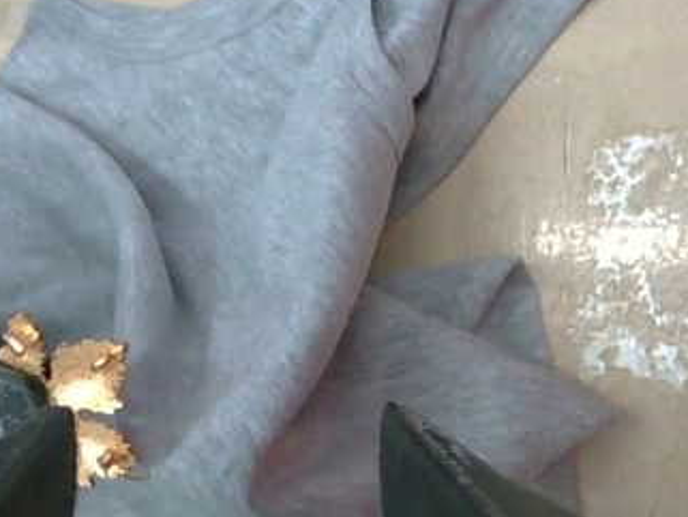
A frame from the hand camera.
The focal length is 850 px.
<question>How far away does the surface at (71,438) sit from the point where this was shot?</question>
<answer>~13.5 cm</answer>
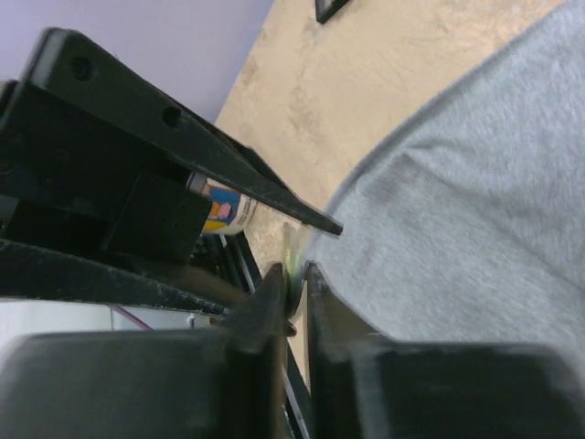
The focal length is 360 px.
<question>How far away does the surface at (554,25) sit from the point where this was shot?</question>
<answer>~22.2 cm</answer>
